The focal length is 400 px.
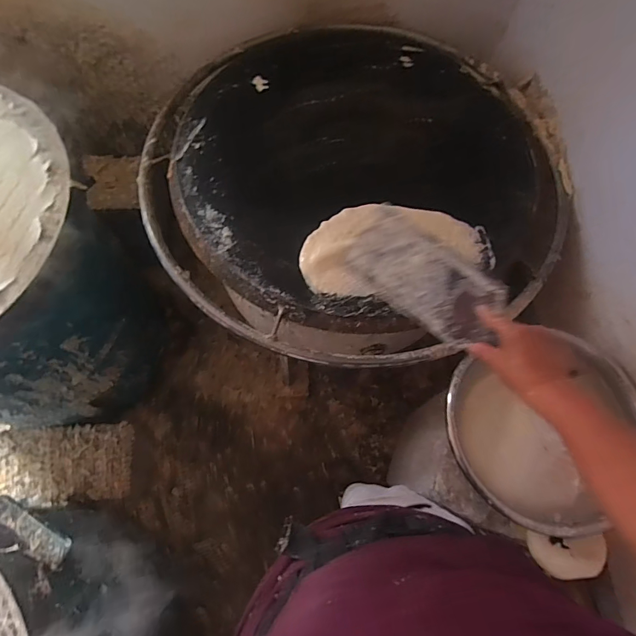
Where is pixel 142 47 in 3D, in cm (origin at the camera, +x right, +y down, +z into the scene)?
(-43.2, -66.4, 98.4)

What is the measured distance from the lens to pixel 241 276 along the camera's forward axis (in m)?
0.616

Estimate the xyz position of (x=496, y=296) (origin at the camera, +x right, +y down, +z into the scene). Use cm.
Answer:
(23.8, -2.9, 53.5)

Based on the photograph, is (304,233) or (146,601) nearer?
(304,233)

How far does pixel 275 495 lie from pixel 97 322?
71.4cm

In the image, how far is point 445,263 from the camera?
0.566 m

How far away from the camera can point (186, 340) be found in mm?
1358

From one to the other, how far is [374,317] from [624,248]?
0.406 metres

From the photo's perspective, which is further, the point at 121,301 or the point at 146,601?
the point at 121,301

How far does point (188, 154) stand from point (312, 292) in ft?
1.109

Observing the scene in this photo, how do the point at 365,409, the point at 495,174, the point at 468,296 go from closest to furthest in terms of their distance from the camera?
the point at 468,296, the point at 495,174, the point at 365,409

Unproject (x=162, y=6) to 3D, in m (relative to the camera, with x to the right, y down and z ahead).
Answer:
(-0.361, -0.722, 0.930)

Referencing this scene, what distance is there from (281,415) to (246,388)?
0.148 m

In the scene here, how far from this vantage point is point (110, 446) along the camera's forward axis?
108.6 cm

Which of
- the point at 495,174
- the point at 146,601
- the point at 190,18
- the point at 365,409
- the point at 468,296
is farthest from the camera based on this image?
the point at 365,409

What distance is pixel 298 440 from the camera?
4.193 feet

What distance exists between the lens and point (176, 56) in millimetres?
1004

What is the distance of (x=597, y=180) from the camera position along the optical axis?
669mm

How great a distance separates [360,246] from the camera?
1.958ft

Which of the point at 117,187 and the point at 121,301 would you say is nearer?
the point at 121,301

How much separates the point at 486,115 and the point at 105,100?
0.944 metres

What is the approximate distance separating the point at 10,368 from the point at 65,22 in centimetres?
78.3

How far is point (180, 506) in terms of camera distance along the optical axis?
1195 millimetres
